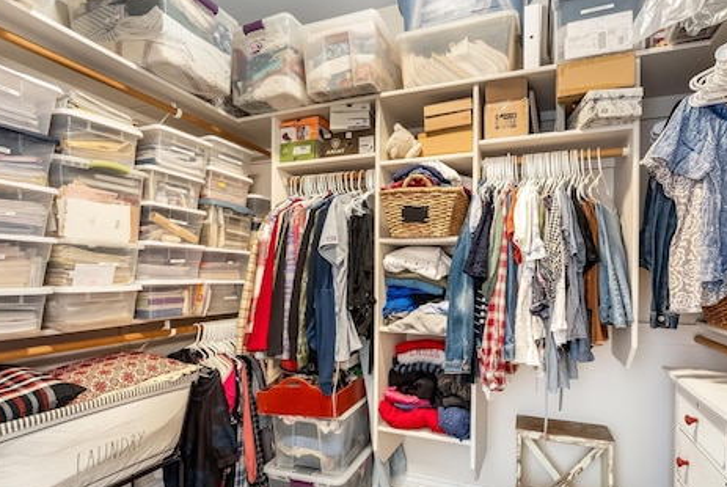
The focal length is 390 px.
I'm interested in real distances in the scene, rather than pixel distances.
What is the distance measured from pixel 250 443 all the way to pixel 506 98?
6.58 ft

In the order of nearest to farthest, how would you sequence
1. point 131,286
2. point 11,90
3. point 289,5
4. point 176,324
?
1. point 11,90
2. point 131,286
3. point 176,324
4. point 289,5

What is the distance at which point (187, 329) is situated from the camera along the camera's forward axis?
6.48 ft

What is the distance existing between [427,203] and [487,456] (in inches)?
53.0

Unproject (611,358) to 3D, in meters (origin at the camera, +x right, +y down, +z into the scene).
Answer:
(1.17, 0.55, 1.66)

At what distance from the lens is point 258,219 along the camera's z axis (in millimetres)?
2359

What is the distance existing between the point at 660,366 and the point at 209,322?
2214mm

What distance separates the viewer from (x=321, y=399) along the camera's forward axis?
167 centimetres

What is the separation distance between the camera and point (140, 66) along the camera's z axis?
71.8 inches

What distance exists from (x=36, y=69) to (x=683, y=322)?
2899 millimetres

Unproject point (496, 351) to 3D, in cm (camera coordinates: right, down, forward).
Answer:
(51, 41, 138)

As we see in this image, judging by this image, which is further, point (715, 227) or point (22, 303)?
point (22, 303)

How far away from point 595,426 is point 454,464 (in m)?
0.75

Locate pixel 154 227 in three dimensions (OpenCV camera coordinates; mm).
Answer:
(-881, -56, 1803)

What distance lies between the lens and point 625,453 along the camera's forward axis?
5.28 ft

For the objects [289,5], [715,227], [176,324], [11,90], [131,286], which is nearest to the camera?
[715,227]

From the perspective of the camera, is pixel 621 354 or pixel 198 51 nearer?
pixel 621 354

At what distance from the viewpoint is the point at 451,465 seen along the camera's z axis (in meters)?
1.95

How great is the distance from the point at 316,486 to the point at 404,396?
1.78 feet

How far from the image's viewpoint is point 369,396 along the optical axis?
1843mm

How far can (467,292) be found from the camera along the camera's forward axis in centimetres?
149

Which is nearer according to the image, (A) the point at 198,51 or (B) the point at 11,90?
(B) the point at 11,90

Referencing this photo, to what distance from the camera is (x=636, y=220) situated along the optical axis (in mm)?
1363
